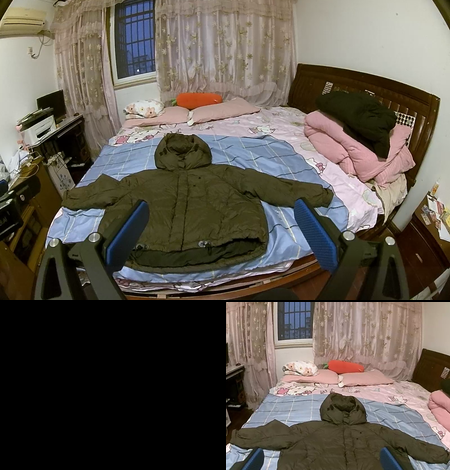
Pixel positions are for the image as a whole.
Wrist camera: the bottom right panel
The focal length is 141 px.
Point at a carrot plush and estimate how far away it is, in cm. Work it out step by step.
Pixel: (344, 367)
Edges: (324, 365), (363, 371)
Size in the image = √((363 - 324)² + (371 - 365)²) = 39 px
Real size ≈ 53.1 cm
Depth = focal length · real size / size in the image = 141 · 53.1 / 39 = 192.0 cm
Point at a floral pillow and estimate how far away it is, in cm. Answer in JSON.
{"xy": [301, 367], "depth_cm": 158.9}
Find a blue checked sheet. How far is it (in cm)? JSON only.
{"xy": [289, 408], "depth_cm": 108.6}
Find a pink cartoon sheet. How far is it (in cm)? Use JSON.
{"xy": [408, 392], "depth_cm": 142.2}
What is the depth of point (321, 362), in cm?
187.3
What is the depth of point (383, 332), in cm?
163.5
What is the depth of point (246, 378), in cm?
193.7
